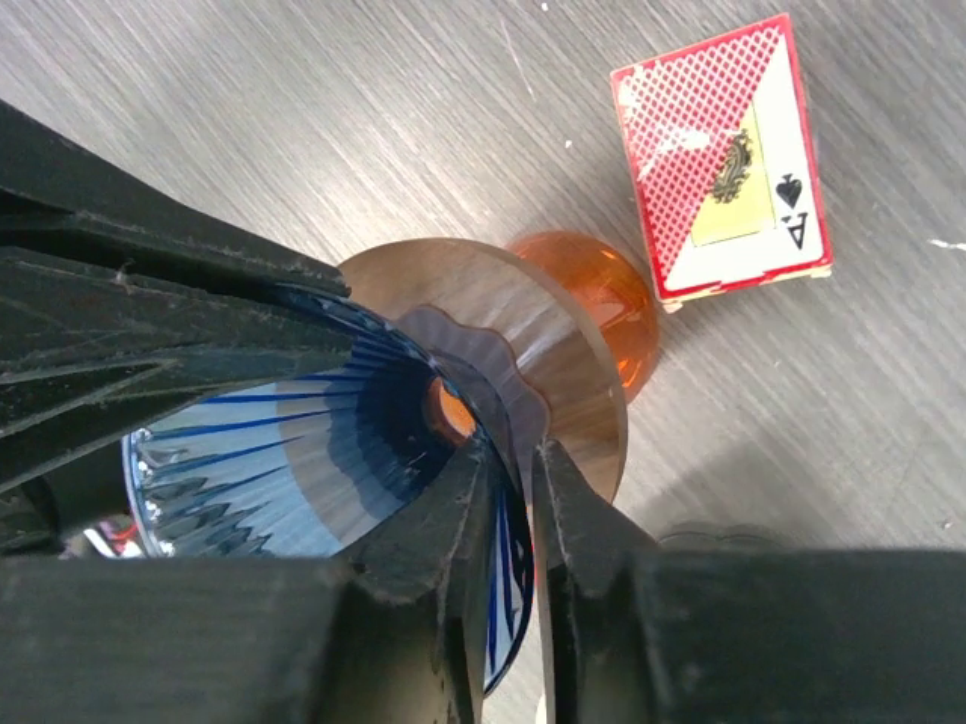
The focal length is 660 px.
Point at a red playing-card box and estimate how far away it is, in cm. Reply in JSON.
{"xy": [710, 101], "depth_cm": 23.9}
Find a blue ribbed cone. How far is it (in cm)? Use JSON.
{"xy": [283, 466], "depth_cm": 16.9}
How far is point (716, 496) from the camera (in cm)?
29.8
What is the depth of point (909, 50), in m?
0.233
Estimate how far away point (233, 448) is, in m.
0.161
